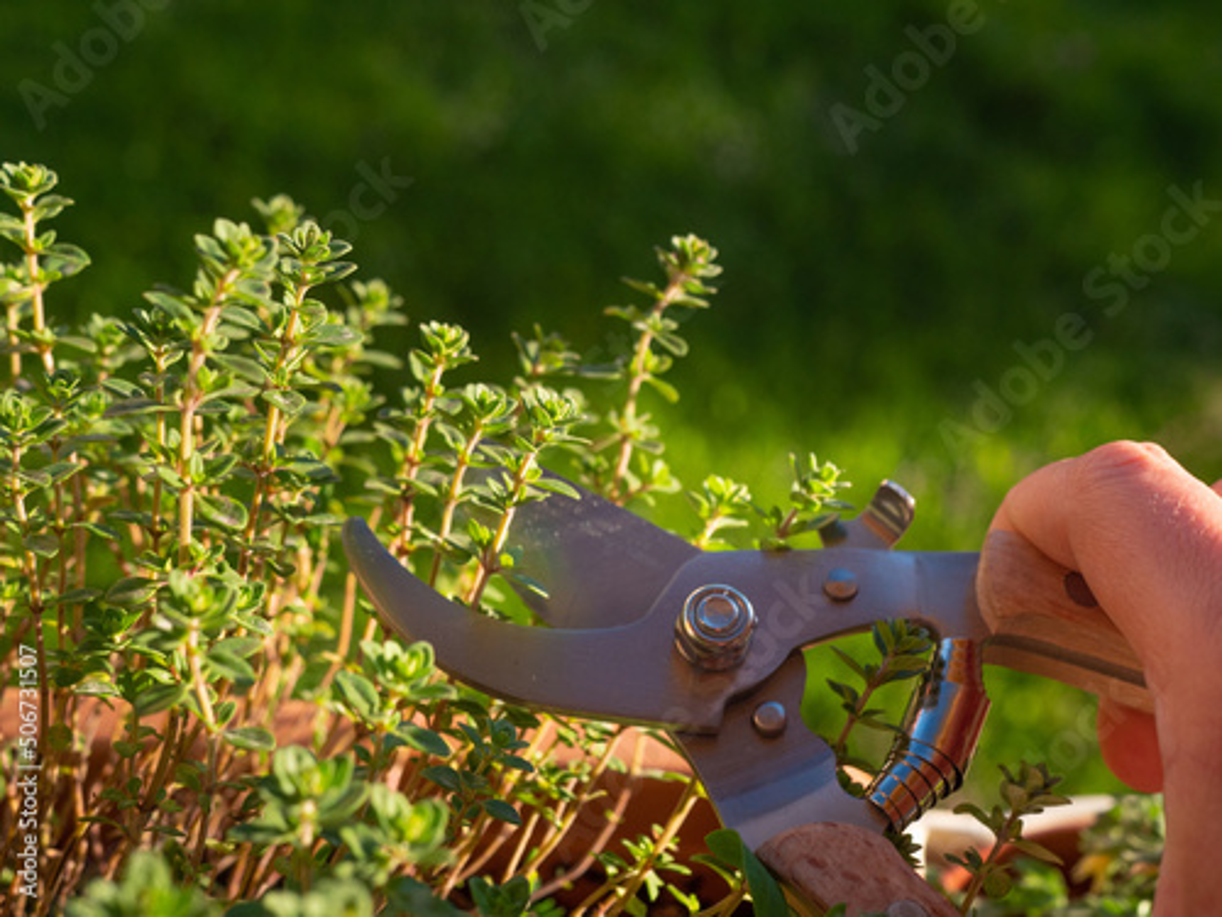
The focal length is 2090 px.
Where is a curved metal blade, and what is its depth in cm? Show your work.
Position in the image: (541, 651)
Edge pixels: (350, 563), (717, 715)
Span in pixels = √((717 - 350)² + (715 - 563)²) = 397 px
True span ≈ 6.7 cm
Distance = focal length × true span / span in pixels = 2090 × 6.7 / 397 = 35.3 cm
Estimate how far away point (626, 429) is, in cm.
40.9
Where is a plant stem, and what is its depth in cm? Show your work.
Position in the image: (191, 412)
Edge pixels: (179, 561), (226, 272)
Span in pixels = √((226 - 179)² + (561 - 272)²) = 293 px
True span ≈ 4.6 cm
Distance = focal length × true span / span in pixels = 2090 × 4.6 / 293 = 32.8 cm
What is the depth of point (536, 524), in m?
0.383
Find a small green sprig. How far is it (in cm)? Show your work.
Position in the image: (651, 363)
Edge pixels: (609, 497), (690, 235)
Span in pixels = √((690 - 609)² + (497 - 235)²) = 274 px
True span ≈ 5.3 cm
Distance = focal length × true span / span in pixels = 2090 × 5.3 / 274 = 40.4 cm
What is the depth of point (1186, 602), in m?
0.311
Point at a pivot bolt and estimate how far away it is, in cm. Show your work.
Position in the image: (714, 627)
Edge pixels: (697, 663), (731, 588)
Span in pixels = √((731 - 697)² + (663 - 588)²) = 82 px
True span ≈ 1.4 cm
Distance = focal length × true span / span in pixels = 2090 × 1.4 / 82 = 35.7 cm
